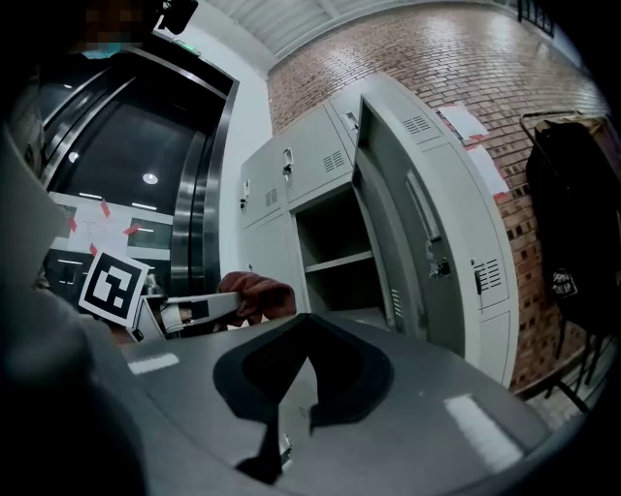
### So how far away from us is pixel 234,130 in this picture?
About 85.8 cm.

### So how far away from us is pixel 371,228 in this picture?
About 36.6 cm.

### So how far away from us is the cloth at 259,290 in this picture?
About 18.2 cm.

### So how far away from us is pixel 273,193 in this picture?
About 58.6 cm.

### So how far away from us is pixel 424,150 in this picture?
About 29.7 cm.

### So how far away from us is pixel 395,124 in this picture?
About 14.1 cm.

